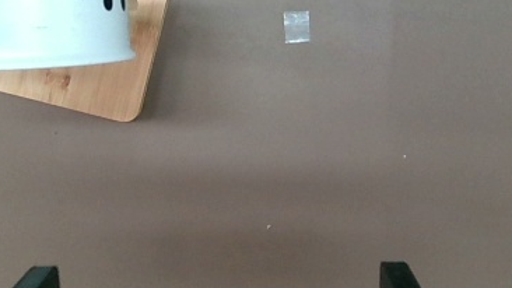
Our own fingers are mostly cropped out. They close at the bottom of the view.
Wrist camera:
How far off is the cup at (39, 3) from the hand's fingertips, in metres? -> approximately 0.142 m
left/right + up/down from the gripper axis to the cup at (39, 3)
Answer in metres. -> left by 0.084 m, then up by 0.085 m
